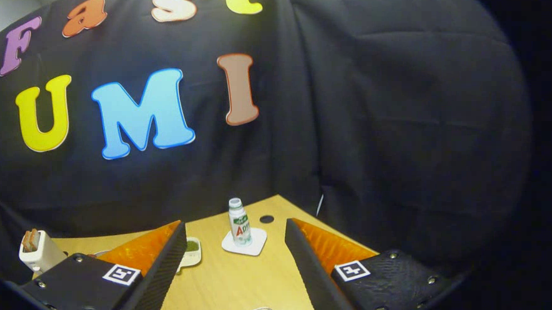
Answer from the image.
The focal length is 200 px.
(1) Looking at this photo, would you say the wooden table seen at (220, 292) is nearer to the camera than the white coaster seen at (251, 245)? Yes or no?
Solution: yes
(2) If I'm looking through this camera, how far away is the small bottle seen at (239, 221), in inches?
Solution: roughly 23.5 inches
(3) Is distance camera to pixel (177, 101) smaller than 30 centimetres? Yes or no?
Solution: no
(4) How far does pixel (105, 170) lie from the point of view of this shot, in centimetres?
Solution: roughly 56.7 centimetres
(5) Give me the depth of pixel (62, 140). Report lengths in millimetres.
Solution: roughly 438 millimetres
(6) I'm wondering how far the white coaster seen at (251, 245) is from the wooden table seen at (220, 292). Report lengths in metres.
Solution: roughly 0.236 metres
